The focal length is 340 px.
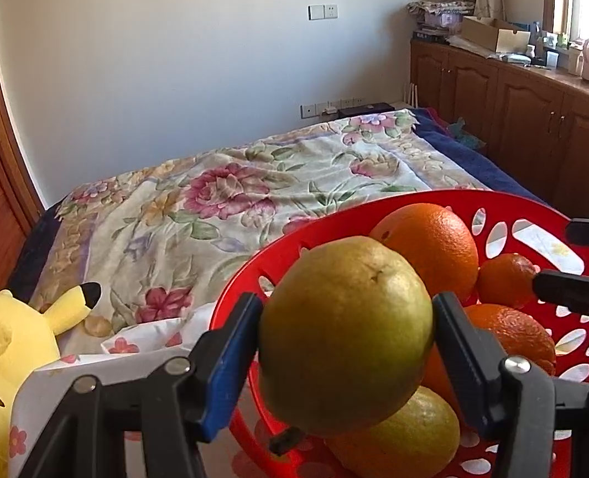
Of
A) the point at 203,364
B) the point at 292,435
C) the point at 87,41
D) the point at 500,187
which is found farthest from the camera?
the point at 87,41

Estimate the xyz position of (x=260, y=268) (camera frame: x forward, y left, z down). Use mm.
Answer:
(218, 22, 19)

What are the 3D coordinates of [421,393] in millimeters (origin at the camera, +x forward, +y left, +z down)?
(148, -60, 78)

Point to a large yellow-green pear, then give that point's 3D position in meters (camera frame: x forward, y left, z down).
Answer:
(343, 334), at (0.091, -0.013, 0.026)

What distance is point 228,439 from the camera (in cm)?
21.3

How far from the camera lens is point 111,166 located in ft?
5.952

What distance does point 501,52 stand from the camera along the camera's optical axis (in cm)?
121.3

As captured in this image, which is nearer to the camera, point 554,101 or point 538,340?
point 538,340

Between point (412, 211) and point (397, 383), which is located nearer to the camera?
point (397, 383)

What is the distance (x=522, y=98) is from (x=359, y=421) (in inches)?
63.38

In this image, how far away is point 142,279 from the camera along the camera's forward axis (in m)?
0.747

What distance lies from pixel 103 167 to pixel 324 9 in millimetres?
1589

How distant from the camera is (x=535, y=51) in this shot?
3.826 ft

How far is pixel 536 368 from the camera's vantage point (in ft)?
0.212

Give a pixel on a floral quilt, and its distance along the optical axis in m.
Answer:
(220, 198), 0.985 m

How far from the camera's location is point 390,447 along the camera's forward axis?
126mm

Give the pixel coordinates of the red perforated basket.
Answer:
[514, 202]

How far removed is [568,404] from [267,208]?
0.884 m

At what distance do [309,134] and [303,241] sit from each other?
1048 mm

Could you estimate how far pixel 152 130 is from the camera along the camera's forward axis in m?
1.773
